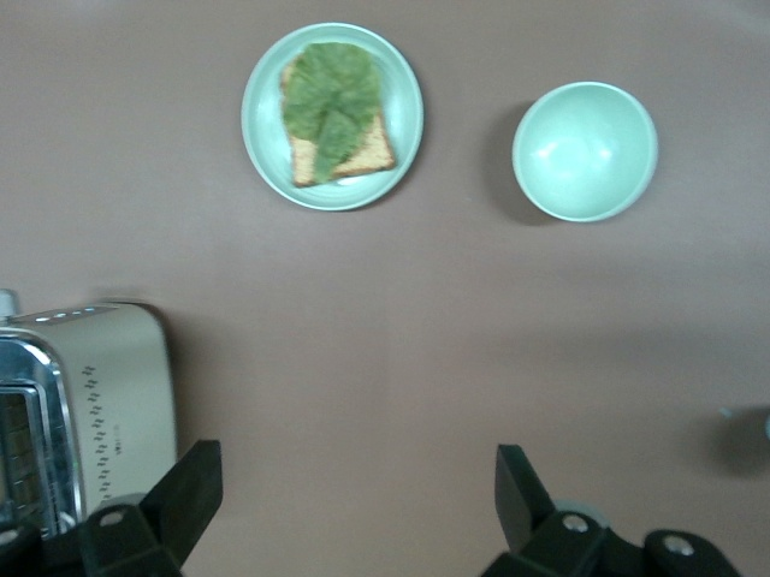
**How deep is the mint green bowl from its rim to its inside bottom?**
~4.7 centimetres.

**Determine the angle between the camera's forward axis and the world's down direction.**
~9°.

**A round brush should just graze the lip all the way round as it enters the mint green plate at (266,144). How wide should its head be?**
~19.2 centimetres.

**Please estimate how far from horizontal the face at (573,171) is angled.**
~7°.

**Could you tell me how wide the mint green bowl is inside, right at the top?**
~12.6 centimetres.

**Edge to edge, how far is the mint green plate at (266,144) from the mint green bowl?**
~9.5 centimetres.

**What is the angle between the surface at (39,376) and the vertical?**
~83°.

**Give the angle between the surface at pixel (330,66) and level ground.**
~3°.

